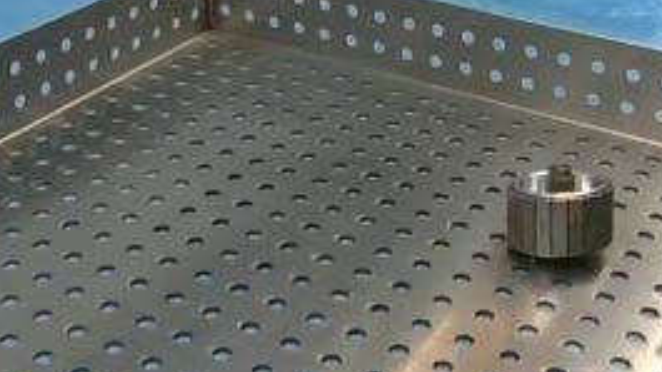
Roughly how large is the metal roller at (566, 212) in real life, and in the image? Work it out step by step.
True size: about 3.6 cm
Edges: (508, 212), (613, 212)
Size in pixels = 613 - 508 = 105 px
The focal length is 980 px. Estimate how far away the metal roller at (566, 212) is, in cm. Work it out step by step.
Distance from the camera = focal length * true size / size in pixels = 980 * 3.6 / 105 = 33.6 cm
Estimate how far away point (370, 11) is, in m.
0.45
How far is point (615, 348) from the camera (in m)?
0.30
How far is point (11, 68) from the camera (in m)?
0.40
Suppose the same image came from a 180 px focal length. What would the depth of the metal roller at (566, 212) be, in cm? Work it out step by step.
Distance from the camera = focal length * true size / size in pixels = 180 * 3.6 / 105 = 6.2 cm
